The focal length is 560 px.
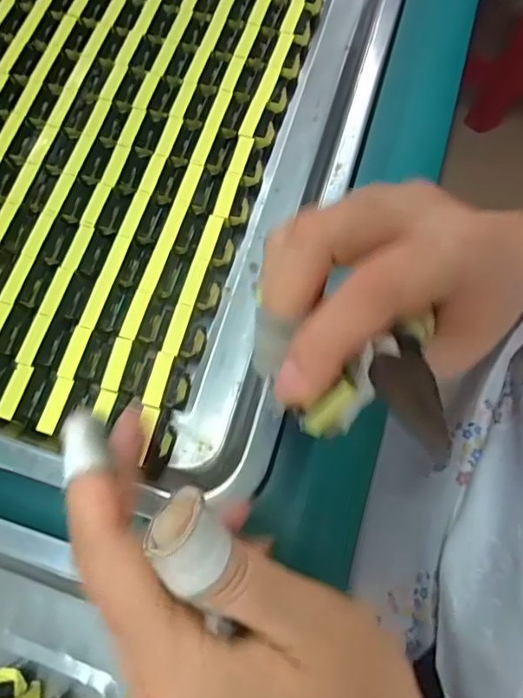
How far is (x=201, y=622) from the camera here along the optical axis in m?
0.157

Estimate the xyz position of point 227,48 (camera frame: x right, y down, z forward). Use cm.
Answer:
(-2.0, -17.3, 30.0)

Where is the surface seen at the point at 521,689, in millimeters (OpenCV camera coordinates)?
(99, 128, 233)

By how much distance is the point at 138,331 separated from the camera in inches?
10.09

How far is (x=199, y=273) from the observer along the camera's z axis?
0.853 ft

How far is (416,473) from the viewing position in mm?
334

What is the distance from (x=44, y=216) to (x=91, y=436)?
14.1cm

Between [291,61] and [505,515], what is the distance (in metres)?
0.262

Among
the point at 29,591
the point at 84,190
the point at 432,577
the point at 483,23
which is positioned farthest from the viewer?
the point at 483,23

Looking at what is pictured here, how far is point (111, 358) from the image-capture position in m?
0.251

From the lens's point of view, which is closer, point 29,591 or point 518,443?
point 29,591

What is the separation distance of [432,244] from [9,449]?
0.193 m

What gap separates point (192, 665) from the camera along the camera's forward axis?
0.152 meters

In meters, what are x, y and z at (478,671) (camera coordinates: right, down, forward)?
(0.091, 0.133, 0.254)

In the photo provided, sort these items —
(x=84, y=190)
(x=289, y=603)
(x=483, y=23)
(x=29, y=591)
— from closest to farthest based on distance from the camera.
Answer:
(x=289, y=603) < (x=29, y=591) < (x=84, y=190) < (x=483, y=23)

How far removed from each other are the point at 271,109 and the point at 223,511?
0.206 m

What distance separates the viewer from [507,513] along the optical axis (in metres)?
0.277

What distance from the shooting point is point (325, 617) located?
159 millimetres

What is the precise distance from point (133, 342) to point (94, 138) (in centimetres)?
11.7

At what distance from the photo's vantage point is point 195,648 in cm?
15.3

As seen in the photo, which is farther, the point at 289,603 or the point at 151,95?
the point at 151,95

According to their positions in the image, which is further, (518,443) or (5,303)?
(518,443)

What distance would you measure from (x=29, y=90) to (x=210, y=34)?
10.6cm
